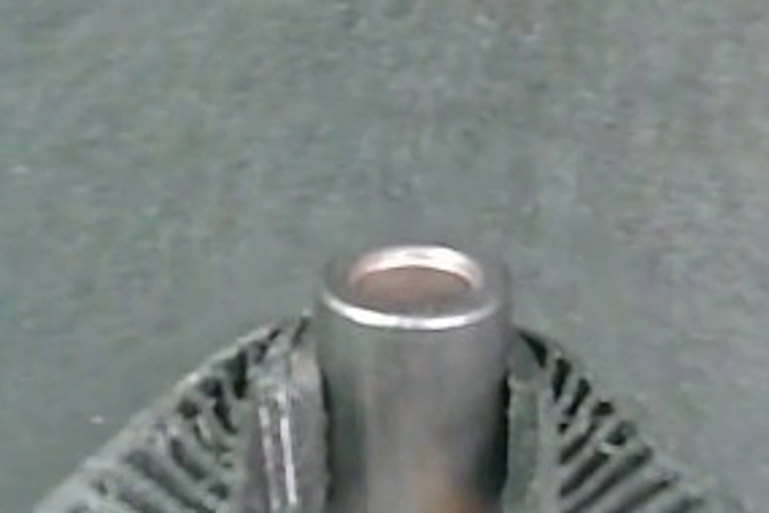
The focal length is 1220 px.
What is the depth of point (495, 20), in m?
0.166
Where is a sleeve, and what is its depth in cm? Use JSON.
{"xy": [414, 463], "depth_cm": 12.0}
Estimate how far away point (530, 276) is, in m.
0.161
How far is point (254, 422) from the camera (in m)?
0.110
